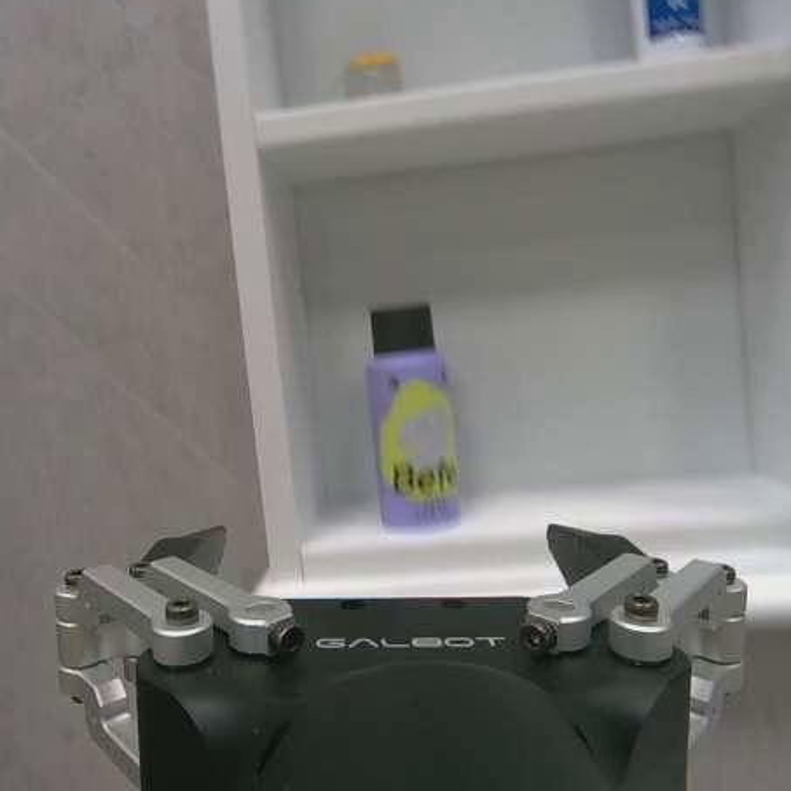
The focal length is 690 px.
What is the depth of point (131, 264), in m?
0.480
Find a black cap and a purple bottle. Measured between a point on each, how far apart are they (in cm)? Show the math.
Black cap: pixel (402, 329), depth ≈ 39.5 cm
Purple bottle: pixel (409, 398), depth ≈ 38.8 cm
Gap in the image plane ≈ 4.0 cm
Depth gap = 39.5 - 38.8 = 0.7 cm
Distance = √(gap in the image plane² + depth gap²) = √(4.0² + 0.7²) = 4.1 cm
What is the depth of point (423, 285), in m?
0.455
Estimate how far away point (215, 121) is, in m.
0.463
